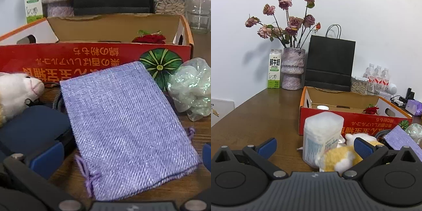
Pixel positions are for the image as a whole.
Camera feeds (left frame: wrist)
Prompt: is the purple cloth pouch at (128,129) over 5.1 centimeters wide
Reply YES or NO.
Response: YES

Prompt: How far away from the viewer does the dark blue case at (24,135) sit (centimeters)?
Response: ~16.3 centimeters

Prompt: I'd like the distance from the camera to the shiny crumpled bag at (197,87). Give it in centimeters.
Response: ~20.8 centimeters

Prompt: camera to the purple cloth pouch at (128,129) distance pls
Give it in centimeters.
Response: ~18.6 centimeters

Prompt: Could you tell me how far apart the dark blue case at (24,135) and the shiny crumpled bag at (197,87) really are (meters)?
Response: ~0.168 meters

